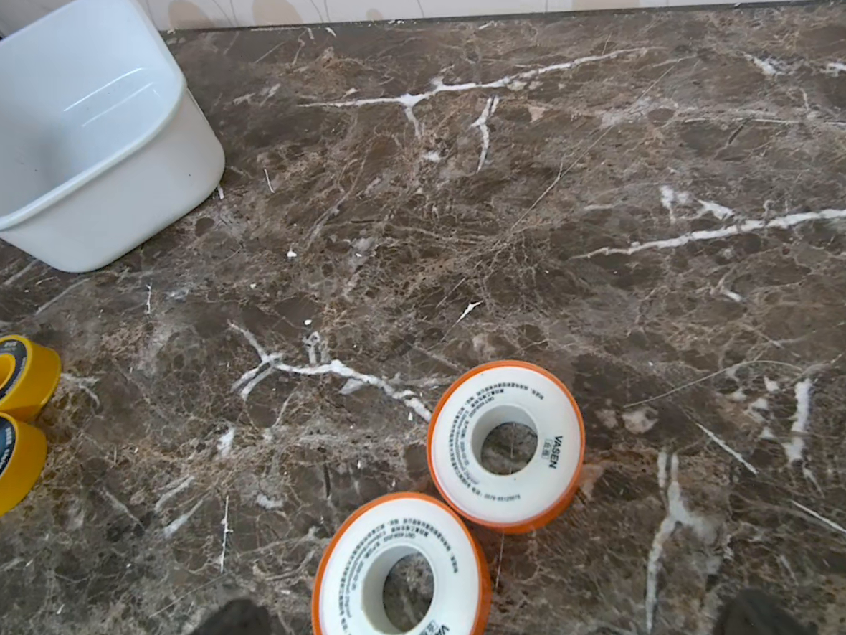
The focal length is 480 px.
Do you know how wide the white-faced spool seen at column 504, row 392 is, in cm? Somewhere near 7.1 cm.
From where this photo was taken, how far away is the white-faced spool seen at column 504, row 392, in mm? The white-faced spool seen at column 504, row 392 sits about 228 mm away.
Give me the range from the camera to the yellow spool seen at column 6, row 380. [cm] Roughly 29.6 cm from the viewpoint.
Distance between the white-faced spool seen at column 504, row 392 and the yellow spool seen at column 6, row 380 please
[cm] It's about 31.3 cm.
